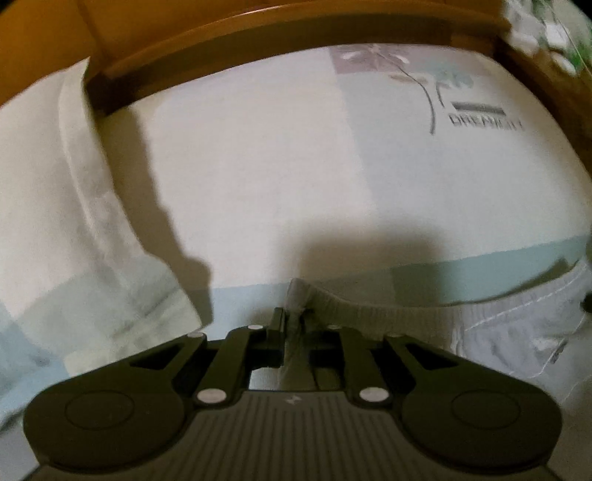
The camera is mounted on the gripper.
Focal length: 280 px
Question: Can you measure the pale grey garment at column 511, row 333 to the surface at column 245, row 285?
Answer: 193 millimetres

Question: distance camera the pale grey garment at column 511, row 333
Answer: 136 millimetres

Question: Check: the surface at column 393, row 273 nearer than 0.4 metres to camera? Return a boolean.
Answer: true

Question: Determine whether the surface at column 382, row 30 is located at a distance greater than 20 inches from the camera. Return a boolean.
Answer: false

